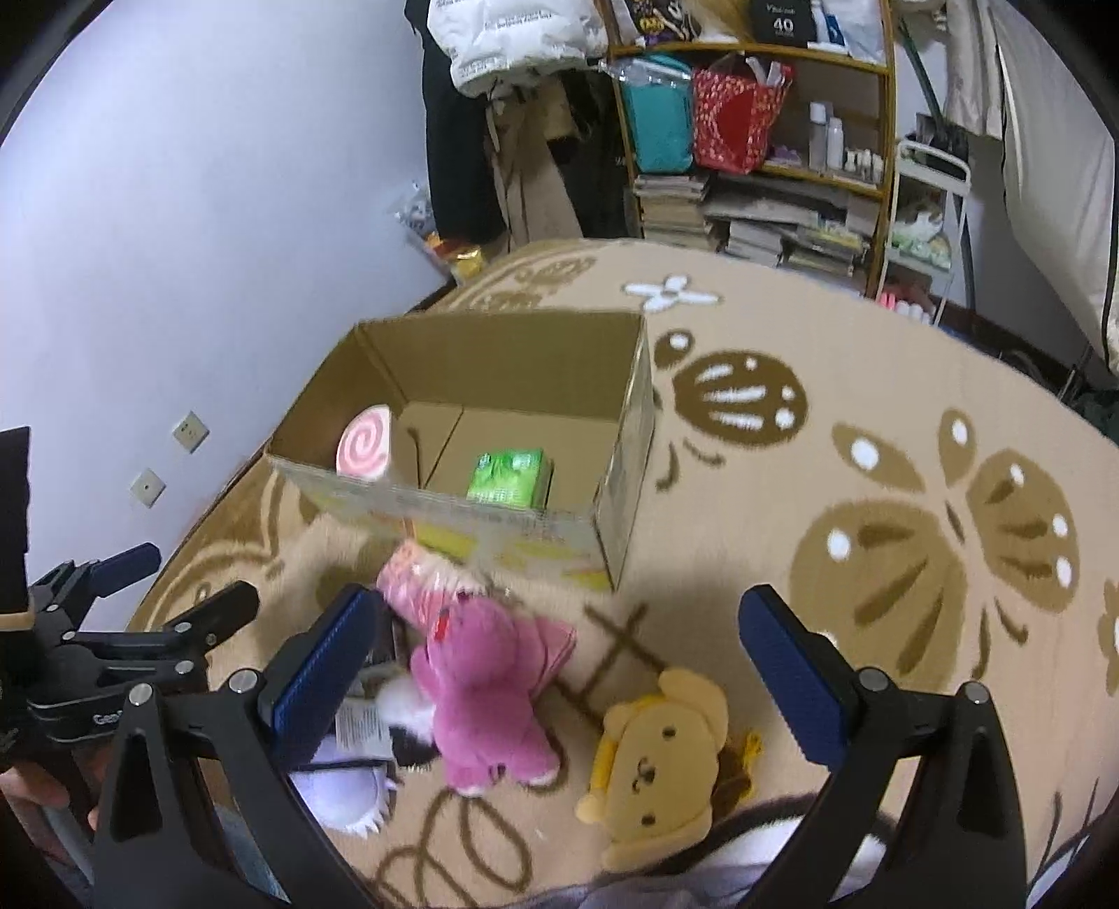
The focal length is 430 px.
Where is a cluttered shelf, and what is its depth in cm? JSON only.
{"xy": [756, 140], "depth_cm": 68.6}
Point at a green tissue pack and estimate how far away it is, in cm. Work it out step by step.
Location: (508, 476)
Edge pixels: (473, 469), (550, 482)
Apparent span = √((550 − 473)² + (482 − 469)²) = 78 px
Physical span ≈ 5.6 cm
Depth = focal length × physical span ÷ apparent span = 430 × 5.6 ÷ 78 = 30.9 cm
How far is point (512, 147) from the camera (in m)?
0.90
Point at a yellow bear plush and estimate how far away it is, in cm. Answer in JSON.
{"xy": [661, 756], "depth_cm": 16.9}
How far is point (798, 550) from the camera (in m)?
0.25
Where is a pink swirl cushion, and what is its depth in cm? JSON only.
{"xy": [366, 448], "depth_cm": 31.0}
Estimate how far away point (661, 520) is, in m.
0.29
